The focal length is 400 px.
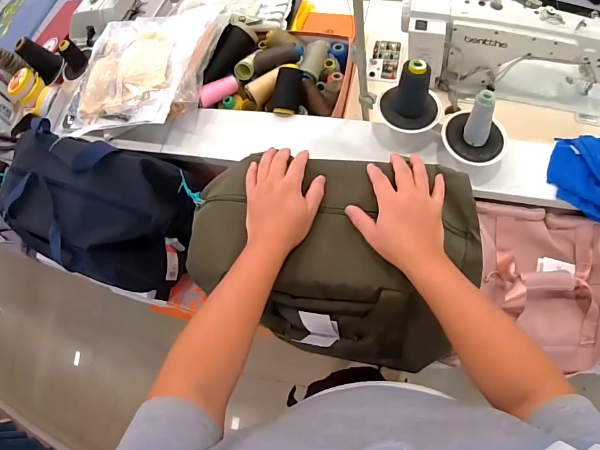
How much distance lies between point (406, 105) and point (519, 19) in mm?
349

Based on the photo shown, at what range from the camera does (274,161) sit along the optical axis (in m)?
0.59

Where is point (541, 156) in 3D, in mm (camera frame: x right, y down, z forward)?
(455, -123, 656)

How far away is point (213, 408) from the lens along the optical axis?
0.38 metres

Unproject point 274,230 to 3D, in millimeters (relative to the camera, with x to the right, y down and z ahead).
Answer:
(-33, 8, 531)

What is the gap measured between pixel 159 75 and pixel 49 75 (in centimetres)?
49.9

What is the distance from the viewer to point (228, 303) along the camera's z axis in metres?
0.46

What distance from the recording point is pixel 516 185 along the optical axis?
0.66 meters

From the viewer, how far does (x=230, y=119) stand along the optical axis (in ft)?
2.67

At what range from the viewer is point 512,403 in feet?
1.22

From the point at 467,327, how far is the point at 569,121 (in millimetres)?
718

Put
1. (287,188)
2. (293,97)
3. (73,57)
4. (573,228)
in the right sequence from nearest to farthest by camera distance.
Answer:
(287,188) < (573,228) < (293,97) < (73,57)

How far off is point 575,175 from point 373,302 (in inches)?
17.72

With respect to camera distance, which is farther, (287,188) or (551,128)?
(551,128)

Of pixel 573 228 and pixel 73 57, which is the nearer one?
pixel 573 228

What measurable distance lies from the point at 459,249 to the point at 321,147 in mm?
325

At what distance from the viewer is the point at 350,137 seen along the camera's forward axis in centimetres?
74.9

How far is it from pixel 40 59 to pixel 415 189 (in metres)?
1.09

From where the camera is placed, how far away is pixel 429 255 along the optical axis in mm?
480

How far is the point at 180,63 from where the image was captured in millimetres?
778

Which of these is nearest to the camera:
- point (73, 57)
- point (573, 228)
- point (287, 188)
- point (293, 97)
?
point (287, 188)

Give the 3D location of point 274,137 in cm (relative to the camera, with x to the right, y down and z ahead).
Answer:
(-5.1, -17.0, 77.9)
